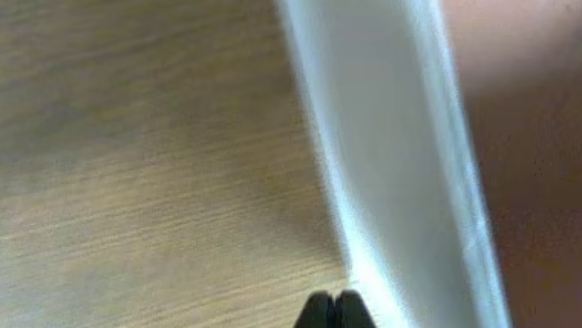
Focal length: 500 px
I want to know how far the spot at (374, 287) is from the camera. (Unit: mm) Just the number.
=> 166
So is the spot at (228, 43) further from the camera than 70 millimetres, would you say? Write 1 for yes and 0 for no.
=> 1
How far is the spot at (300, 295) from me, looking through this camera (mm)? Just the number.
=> 166
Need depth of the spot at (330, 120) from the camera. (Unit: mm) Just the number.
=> 157
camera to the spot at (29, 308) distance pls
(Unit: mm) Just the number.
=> 152
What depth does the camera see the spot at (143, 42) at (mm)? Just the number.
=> 148
